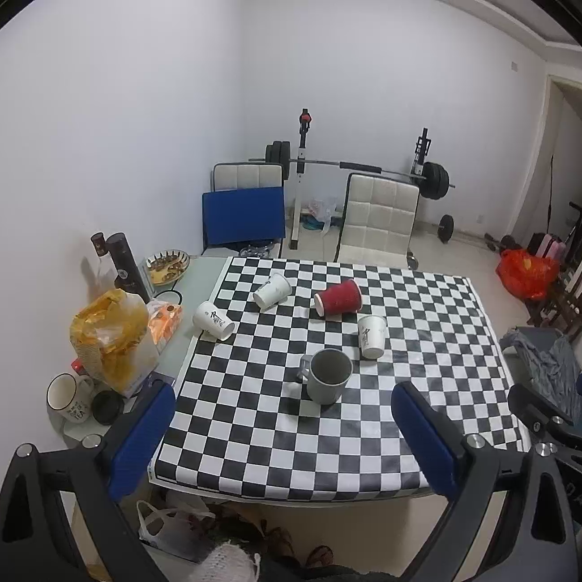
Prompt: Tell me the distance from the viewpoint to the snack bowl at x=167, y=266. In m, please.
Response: 0.859

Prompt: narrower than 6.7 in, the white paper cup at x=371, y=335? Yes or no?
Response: Yes.

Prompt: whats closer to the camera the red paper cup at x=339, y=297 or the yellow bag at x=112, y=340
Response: yellow bag

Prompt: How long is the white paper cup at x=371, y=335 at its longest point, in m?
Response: 0.108

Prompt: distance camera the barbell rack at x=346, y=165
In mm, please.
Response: 1944

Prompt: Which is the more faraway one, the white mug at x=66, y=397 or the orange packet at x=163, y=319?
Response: orange packet

